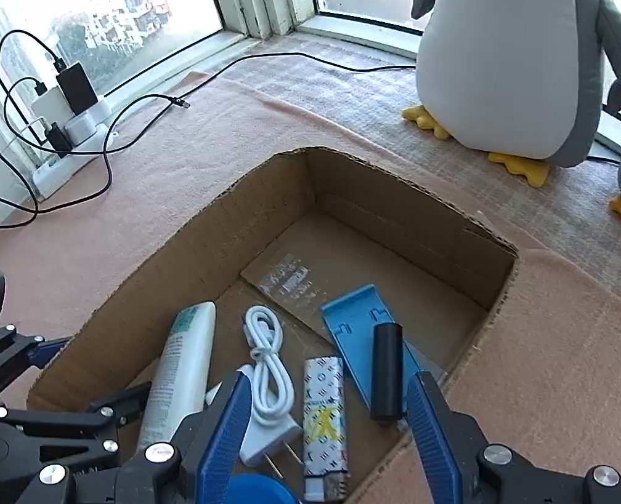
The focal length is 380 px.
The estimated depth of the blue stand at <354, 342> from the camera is 21.3 centimeters.
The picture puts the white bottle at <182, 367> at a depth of 19.2 centimeters.
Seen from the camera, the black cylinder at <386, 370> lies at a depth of 18.8 centimeters.
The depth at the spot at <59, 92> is 38.7 centimeters.
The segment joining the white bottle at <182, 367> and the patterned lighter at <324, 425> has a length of 8.3 centimeters.
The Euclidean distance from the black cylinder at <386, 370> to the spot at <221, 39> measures 58.6 centimeters.
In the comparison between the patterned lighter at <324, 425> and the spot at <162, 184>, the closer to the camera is the patterned lighter at <324, 425>.
